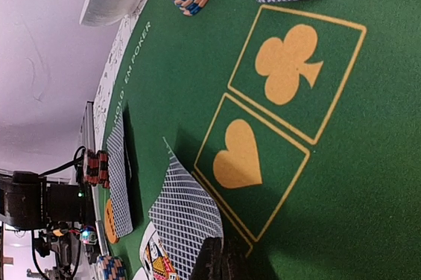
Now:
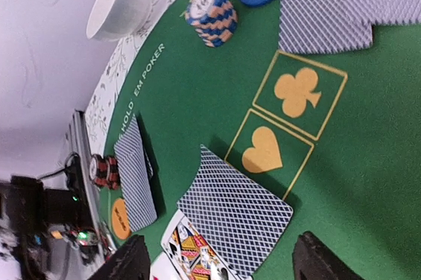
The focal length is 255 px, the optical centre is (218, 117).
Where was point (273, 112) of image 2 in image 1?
[253, 96]
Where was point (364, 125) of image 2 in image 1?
[399, 119]
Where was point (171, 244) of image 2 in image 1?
[145, 261]
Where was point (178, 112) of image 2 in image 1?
[156, 100]
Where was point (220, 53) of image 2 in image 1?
[197, 22]
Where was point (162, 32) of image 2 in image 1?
[150, 9]
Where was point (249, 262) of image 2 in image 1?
out of view
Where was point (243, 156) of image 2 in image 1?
[214, 161]
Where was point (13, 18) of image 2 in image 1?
[13, 13]
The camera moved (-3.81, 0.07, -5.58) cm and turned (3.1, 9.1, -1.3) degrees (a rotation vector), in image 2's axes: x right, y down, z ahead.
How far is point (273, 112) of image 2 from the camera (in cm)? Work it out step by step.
In image 1: (253, 96)
Lens distortion: small
Without the rotation = (253, 96) rotated by (-3.1, -9.1, 1.3) degrees = (213, 110)
Parallax in x = 213 − 273 = -60 px
Pixels from centre = 213 − 218 = -5 px
Depth = (focal length × move right − pixels from centre × move ahead) ÷ parallax = (255 × (-3.81) − (-5) × (-5.58)) ÷ (-60) = (-971.55 − 27.9) ÷ (-60) = -999.45 ÷ (-60) = 16.7 cm
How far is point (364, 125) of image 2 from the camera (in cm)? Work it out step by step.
In image 1: (399, 119)
Lens distortion: too large to triangulate
Depth by eye ≈ 12.0 cm
